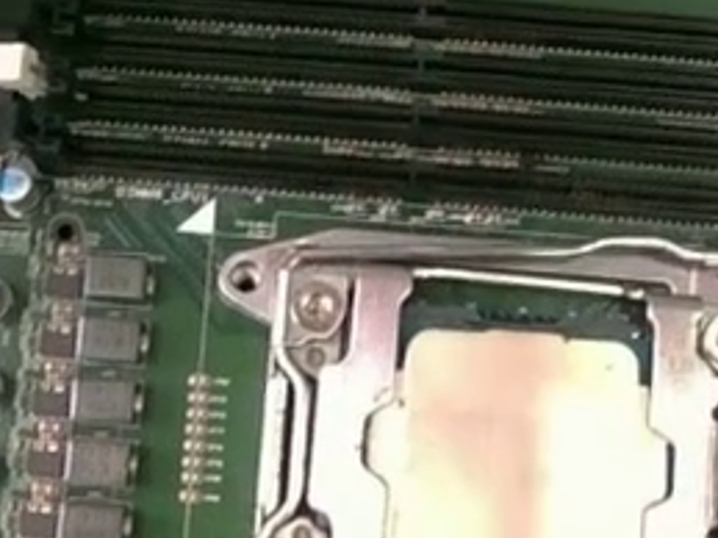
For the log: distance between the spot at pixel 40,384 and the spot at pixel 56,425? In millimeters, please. roughly 8 millimeters
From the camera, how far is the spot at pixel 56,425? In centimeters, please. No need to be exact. roughly 18 centimeters
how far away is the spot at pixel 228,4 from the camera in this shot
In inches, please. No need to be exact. roughly 8 inches
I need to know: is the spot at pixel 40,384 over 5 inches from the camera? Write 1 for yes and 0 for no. 1
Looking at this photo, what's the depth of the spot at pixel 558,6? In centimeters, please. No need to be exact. roughly 20 centimeters
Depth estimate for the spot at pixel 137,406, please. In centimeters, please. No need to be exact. roughly 18 centimeters
